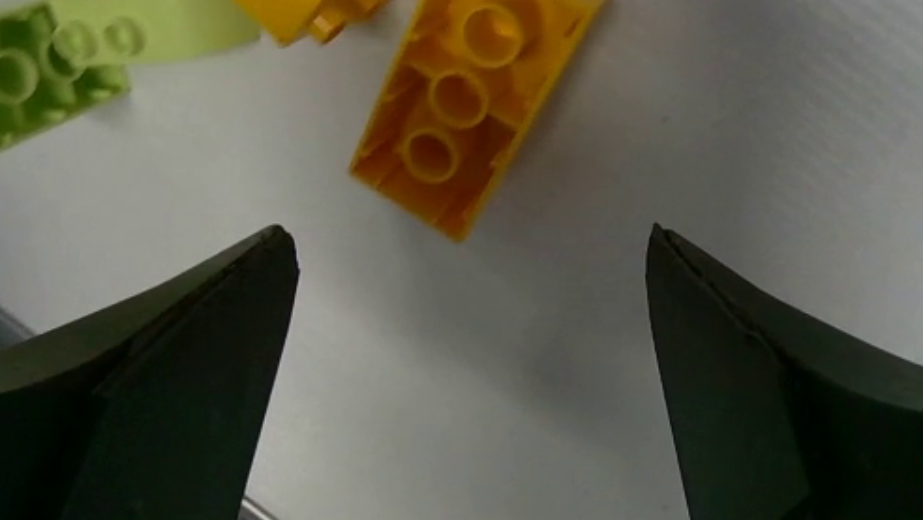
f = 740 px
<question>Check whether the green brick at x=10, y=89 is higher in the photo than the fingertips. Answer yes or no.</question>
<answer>Yes</answer>
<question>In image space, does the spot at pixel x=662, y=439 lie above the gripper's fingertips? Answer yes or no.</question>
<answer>No</answer>
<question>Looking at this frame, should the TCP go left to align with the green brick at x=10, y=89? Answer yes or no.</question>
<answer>Yes</answer>
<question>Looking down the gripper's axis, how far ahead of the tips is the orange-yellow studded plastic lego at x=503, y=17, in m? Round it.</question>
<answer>0.03 meters</answer>
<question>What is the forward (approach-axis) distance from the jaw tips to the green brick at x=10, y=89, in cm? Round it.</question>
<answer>5 centimeters</answer>
